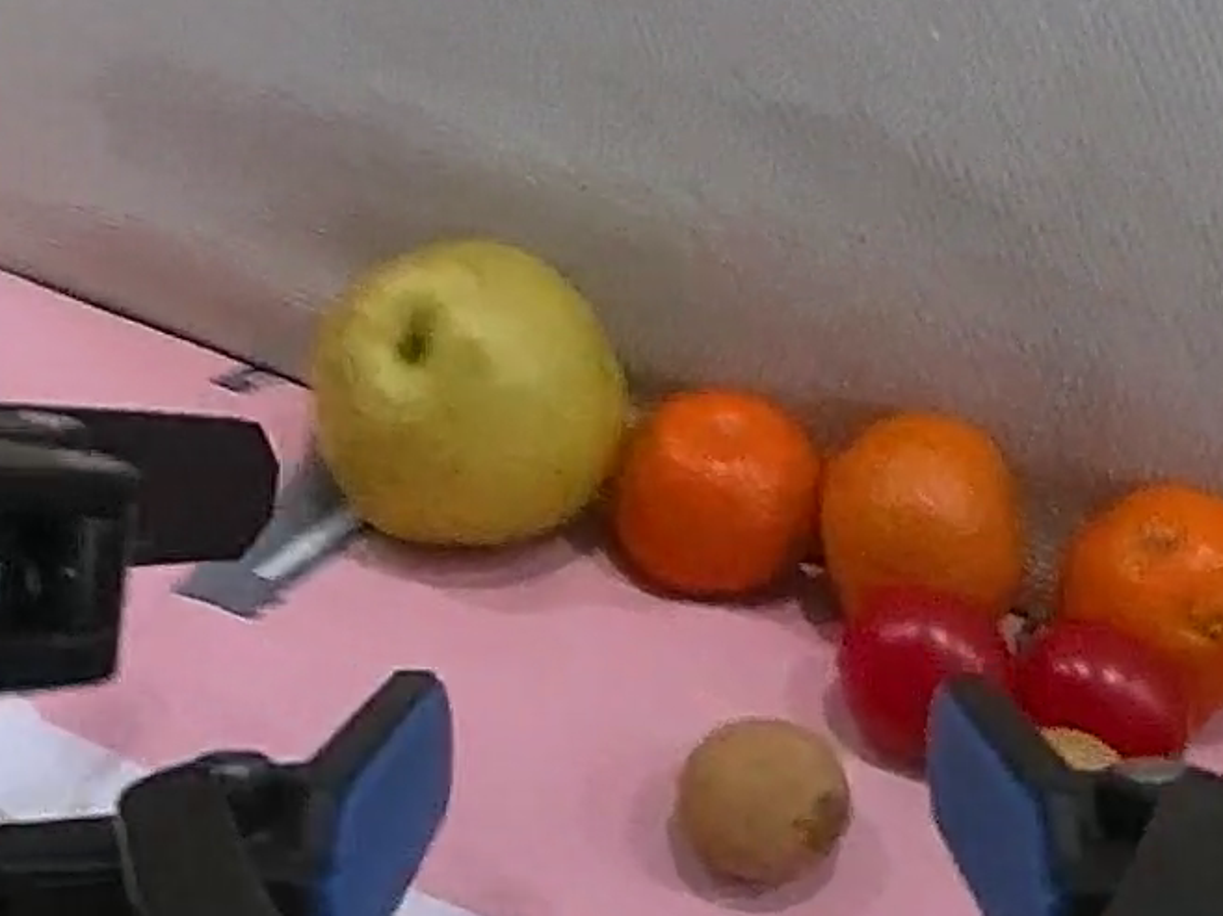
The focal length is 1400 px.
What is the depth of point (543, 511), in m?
0.250
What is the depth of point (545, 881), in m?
0.199
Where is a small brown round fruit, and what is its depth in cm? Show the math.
Pixel: (762, 803)
Endpoints: (675, 803), (850, 803)
Apparent size = 850 - 675 = 175 px
Actual size ~ 2.6 cm
Depth = focal length * actual size / apparent size = 1400 * 2.6 / 175 = 20.8 cm
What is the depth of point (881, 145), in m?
0.253
